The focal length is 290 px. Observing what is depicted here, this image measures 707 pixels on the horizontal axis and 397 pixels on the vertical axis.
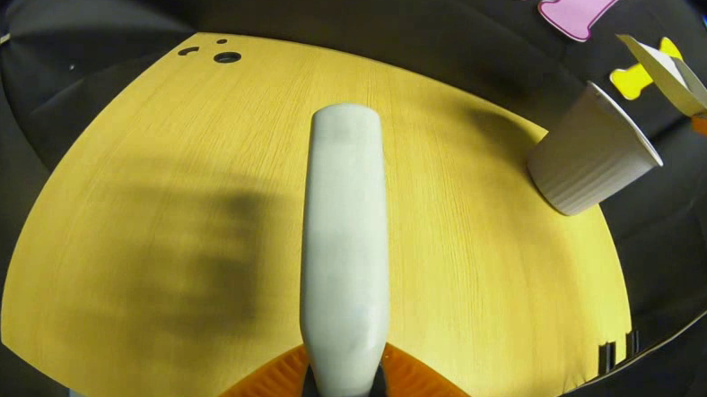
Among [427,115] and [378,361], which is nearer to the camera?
[378,361]

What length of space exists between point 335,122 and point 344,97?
1.223ft

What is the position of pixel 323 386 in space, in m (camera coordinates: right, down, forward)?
(-0.010, 0.080, 0.085)

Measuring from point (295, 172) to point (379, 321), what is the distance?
27.3cm

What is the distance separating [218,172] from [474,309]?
1.157 feet

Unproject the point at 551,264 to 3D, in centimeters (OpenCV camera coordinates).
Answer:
(31.3, 11.3, 36.2)

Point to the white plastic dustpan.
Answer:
(672, 76)

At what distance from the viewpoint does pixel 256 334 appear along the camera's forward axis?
0.715 ft

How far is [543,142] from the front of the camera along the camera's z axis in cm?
46.4

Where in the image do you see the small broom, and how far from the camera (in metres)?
(344, 245), 0.105 metres

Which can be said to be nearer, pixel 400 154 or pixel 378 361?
pixel 378 361

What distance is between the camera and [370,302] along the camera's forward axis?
0.096 meters

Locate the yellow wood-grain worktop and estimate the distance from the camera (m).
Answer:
[467, 271], 0.318 m

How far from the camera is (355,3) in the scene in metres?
0.434

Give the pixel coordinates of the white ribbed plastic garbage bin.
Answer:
[589,152]

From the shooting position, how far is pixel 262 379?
87mm

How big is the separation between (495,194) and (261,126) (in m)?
0.373

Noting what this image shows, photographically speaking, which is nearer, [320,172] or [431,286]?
[320,172]

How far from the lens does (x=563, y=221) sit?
1.425ft

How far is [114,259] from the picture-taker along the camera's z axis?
21.3 centimetres

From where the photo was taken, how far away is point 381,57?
1.886 feet
